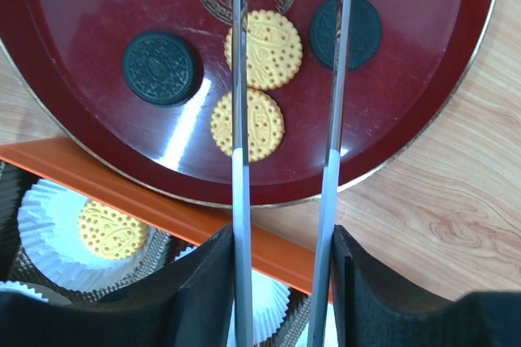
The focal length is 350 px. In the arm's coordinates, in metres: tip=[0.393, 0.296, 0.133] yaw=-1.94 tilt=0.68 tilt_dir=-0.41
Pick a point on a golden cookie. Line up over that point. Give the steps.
Golden cookie: at (274, 42)
Going straight down, the gripper lands at: (286, 191)
Gap right in the picture ~ -0.007 m
Gap up in the picture ~ 0.095 m
Picture right, in the arm's axes = (cos(yaw), sin(yaw)) = (cos(-1.94), sin(-1.94)) = (-0.361, -0.933)
Picture up, in the arm's axes = (-sin(yaw), cos(yaw)) = (0.933, -0.361)
Move = gap right * picture right + gap up * picture up = -0.007 * (-0.361, -0.933) + 0.095 * (0.933, -0.361) = (0.091, -0.028) m
Target = tip + move = (0.393, 0.296) + (0.091, -0.028) = (0.484, 0.268) m
Distance to move = sqrt(0.091**2 + (-0.028)**2) = 0.095 m
Lined up to begin with (within 0.02 m)? 0.095 >= 0.02, so no
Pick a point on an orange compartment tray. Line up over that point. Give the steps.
Orange compartment tray: at (50, 158)
Going straight down, the gripper lands at: (286, 191)
Gap right in the picture ~ -0.139 m
Gap up in the picture ~ 0.026 m
Picture right, in the arm's axes = (cos(yaw), sin(yaw)) = (cos(-1.94), sin(-1.94)) = (-0.361, -0.933)
Picture up, in the arm's axes = (-sin(yaw), cos(yaw)) = (0.933, -0.361)
Move = gap right * picture right + gap up * picture up = -0.139 * (-0.361, -0.933) + 0.026 * (0.933, -0.361) = (0.074, 0.120) m
Target = tip + move = (0.393, 0.296) + (0.074, 0.120) = (0.467, 0.416) m
Distance to move = sqrt(0.074**2 + 0.120**2) = 0.141 m
Lined up to begin with (within 0.02 m)? 0.141 >= 0.02, so no
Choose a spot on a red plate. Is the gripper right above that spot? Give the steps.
Red plate: at (65, 34)
Going straight down, the gripper lands at: (286, 191)
Gap right in the picture ~ -0.143 m
Gap up in the picture ~ 0.102 m
Picture right, in the arm's axes = (cos(yaw), sin(yaw)) = (cos(-1.94), sin(-1.94)) = (-0.361, -0.933)
Picture up, in the arm's axes = (-sin(yaw), cos(yaw)) = (0.933, -0.361)
Move = gap right * picture right + gap up * picture up = -0.143 * (-0.361, -0.933) + 0.102 * (0.933, -0.361) = (0.147, 0.097) m
Target = tip + move = (0.393, 0.296) + (0.147, 0.097) = (0.540, 0.393) m
Distance to move = sqrt(0.147**2 + 0.097**2) = 0.176 m
Lined up (within 0.02 m)? 0.176 >= 0.02, so no
